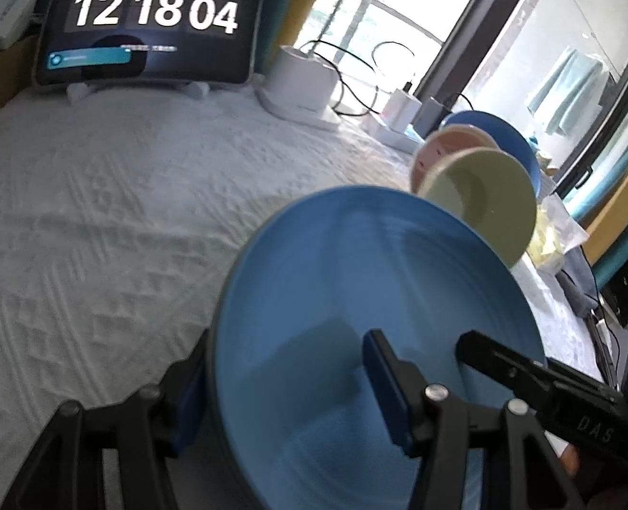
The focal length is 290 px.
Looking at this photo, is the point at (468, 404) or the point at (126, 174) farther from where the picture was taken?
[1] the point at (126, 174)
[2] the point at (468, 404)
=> [1]
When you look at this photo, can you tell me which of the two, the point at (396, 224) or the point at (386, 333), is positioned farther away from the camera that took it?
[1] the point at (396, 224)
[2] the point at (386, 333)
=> [1]
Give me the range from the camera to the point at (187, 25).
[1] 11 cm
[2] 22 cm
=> [2]
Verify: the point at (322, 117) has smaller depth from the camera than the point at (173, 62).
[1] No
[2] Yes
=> [1]
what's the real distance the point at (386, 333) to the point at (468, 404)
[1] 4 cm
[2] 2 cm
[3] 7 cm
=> [3]
